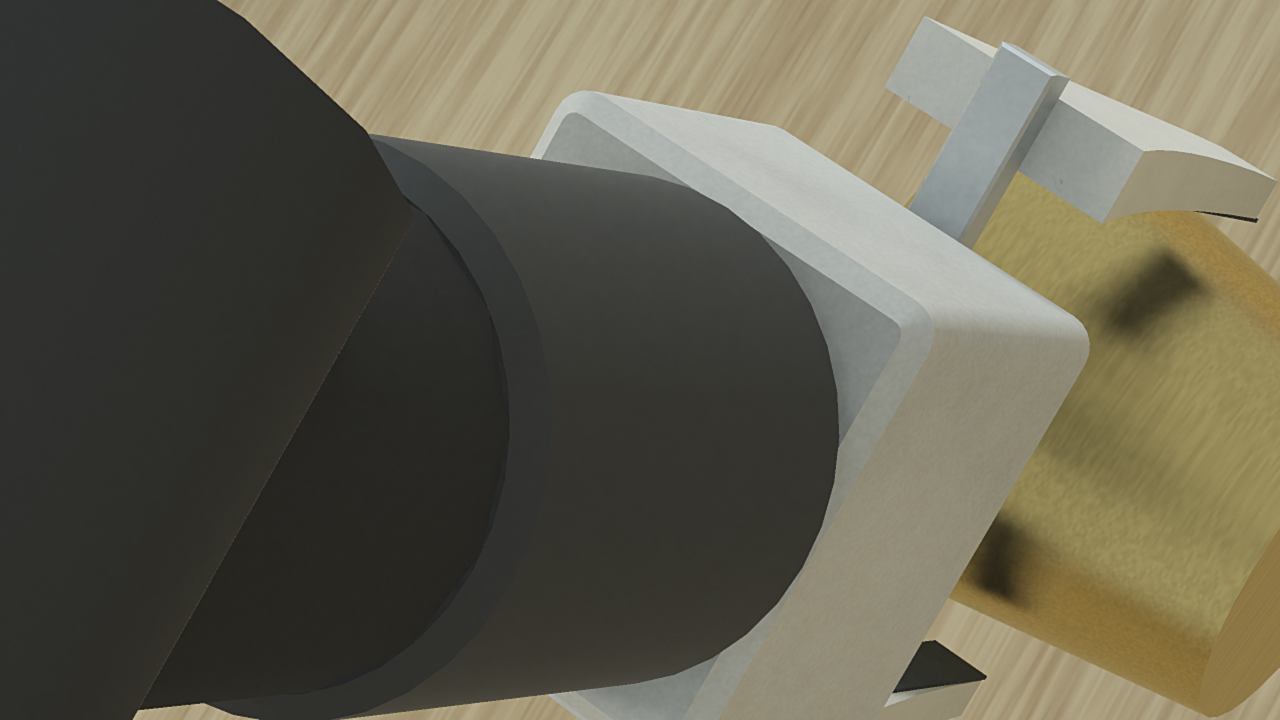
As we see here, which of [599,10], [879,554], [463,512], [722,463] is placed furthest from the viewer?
[599,10]

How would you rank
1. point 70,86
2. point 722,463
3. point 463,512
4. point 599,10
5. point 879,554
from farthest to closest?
point 599,10, point 879,554, point 722,463, point 463,512, point 70,86

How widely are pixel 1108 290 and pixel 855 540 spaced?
0.15m

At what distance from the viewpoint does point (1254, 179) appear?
575mm

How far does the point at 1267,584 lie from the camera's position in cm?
58.2

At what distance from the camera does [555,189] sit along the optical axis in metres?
0.40

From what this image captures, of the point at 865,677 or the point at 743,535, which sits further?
the point at 865,677

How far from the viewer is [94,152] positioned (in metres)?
0.29

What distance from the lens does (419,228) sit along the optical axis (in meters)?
0.37

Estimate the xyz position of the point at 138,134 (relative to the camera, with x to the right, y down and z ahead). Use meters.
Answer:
(-0.039, -0.018, 0.293)

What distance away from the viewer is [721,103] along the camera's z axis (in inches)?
35.47

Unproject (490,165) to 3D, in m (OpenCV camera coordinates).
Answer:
(-0.016, -0.020, 0.393)

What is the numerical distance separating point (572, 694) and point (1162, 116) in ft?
1.57

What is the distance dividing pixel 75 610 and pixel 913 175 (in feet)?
2.02

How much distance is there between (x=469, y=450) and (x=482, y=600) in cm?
1.8

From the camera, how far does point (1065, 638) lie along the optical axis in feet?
1.96

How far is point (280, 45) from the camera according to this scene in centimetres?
90.5

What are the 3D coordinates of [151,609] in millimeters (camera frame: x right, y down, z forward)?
(-40, 20, 304)

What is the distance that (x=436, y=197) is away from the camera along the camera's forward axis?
37.3cm

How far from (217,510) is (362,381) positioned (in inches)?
1.49

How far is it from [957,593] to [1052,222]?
64 millimetres

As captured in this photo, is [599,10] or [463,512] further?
[599,10]
